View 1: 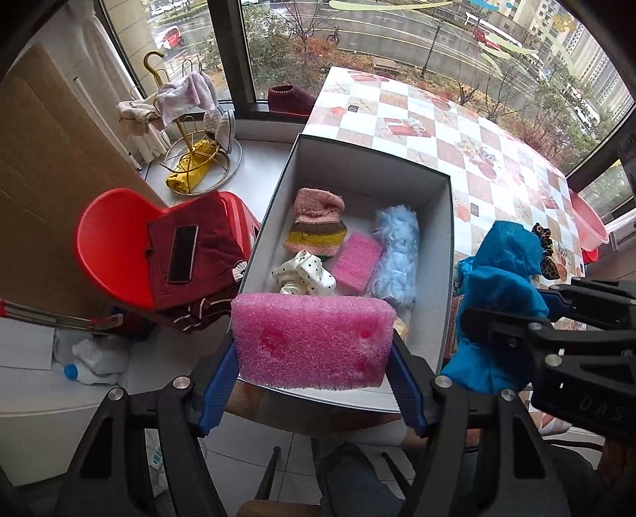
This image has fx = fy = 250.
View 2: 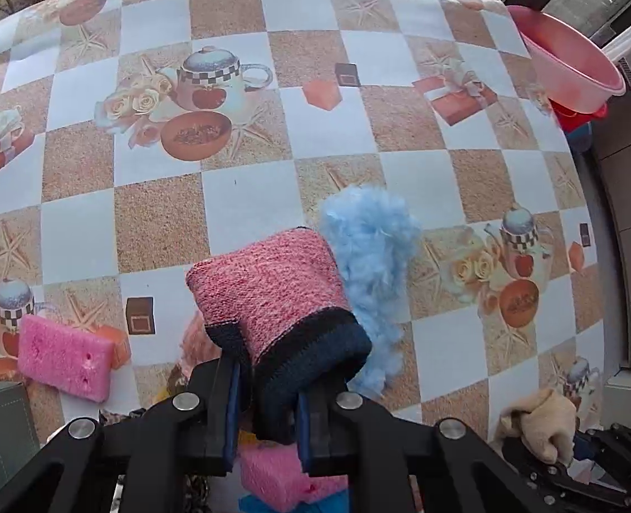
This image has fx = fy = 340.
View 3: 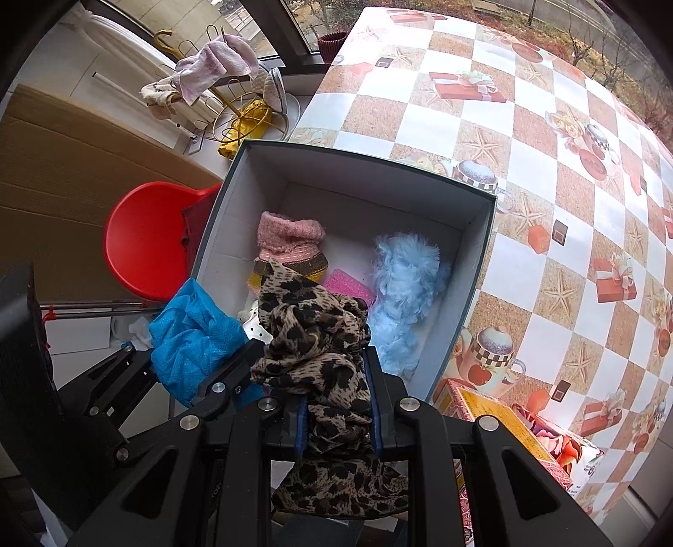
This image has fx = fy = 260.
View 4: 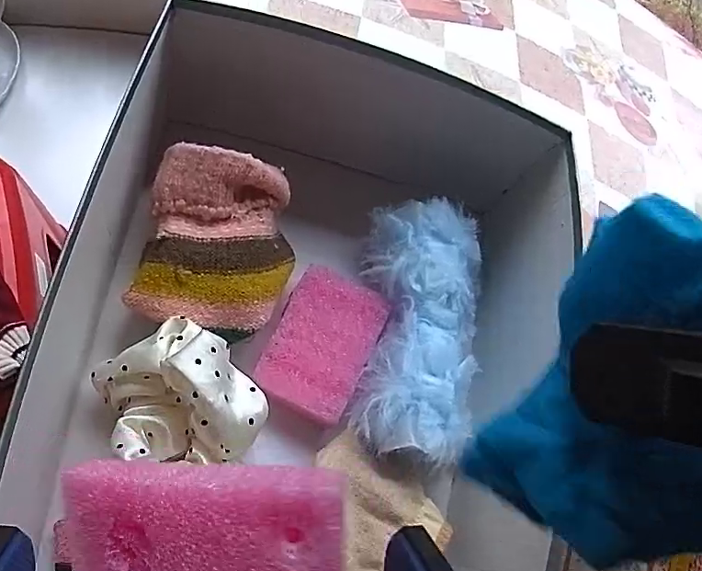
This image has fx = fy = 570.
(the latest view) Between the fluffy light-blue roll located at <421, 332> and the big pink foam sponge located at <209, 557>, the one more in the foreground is the big pink foam sponge.
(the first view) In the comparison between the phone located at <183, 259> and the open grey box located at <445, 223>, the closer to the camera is the open grey box.
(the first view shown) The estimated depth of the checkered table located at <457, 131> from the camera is 42 cm.
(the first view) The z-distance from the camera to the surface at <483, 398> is 6 cm.
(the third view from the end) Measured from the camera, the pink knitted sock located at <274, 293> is 10 cm away.
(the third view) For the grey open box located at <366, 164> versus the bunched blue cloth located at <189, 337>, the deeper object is the grey open box.
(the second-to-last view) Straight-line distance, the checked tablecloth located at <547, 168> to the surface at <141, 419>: 137 cm.
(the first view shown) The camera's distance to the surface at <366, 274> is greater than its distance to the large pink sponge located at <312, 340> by 20 cm.
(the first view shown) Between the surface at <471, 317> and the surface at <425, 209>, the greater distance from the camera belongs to the surface at <425, 209>.
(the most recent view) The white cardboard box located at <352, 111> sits 29 cm from the camera.
